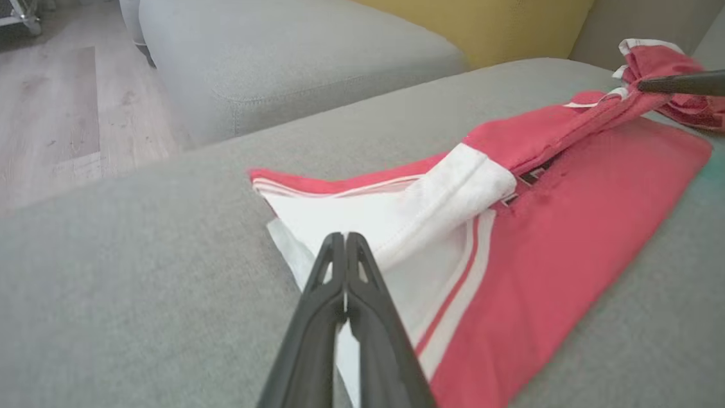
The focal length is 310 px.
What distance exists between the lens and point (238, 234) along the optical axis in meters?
0.215

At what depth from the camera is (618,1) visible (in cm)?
73.3

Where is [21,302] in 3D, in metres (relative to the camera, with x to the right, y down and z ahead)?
(-0.211, 0.061, 0.171)

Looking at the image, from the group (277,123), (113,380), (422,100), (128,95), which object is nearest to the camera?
(113,380)

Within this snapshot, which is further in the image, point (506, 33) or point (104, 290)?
point (506, 33)

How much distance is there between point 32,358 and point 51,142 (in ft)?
3.901

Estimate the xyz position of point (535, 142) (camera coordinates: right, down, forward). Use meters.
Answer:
(0.146, -0.051, 0.273)

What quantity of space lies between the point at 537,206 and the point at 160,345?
26.3 centimetres

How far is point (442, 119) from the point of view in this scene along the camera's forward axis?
35.3cm

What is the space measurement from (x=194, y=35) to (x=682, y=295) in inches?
32.72

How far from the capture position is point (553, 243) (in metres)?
0.216

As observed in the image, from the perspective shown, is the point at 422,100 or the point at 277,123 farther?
the point at 277,123

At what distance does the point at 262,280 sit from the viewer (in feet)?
0.617

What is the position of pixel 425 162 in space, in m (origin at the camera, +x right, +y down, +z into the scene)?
(0.051, -0.034, 0.264)

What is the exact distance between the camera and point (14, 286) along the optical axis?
7.07 inches

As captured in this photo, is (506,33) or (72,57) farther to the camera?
(72,57)

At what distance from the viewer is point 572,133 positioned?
283 millimetres

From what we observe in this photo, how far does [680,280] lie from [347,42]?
1.928ft

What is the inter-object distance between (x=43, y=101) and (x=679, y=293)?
1800 millimetres

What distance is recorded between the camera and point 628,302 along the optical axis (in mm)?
198

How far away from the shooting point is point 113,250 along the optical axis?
7.97 inches

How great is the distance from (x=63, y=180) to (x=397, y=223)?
1.075 meters

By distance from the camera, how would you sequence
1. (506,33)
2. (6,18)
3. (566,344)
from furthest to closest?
(6,18) > (506,33) > (566,344)
